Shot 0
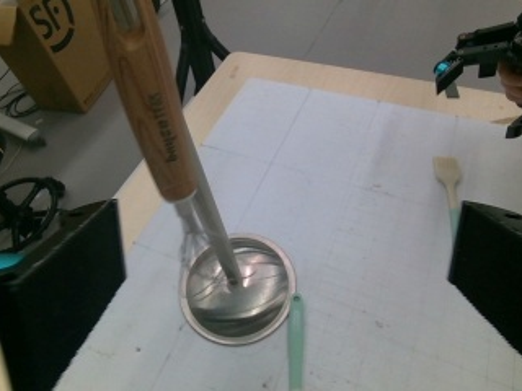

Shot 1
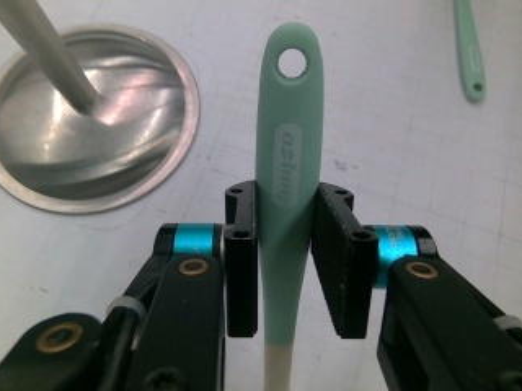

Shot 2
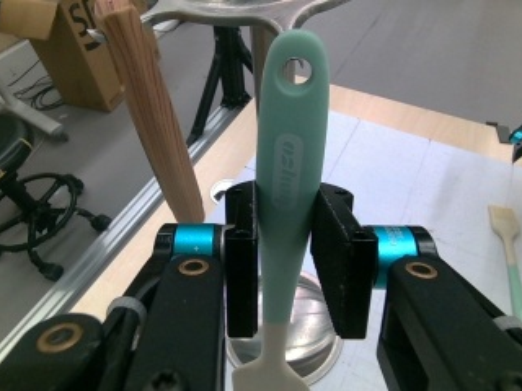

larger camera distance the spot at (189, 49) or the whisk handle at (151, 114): The spot at (189, 49).
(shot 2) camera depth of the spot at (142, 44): 11 centimetres.
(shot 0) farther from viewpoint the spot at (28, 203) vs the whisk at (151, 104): The spot at (28, 203).
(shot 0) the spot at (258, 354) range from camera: 40 centimetres.
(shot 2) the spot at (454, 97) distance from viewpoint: 162 centimetres.
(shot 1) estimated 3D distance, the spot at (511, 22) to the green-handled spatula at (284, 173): 31 centimetres.
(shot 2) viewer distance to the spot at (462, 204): 53 centimetres.
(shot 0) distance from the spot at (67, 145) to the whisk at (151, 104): 165 centimetres.
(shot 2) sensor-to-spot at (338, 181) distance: 56 centimetres.
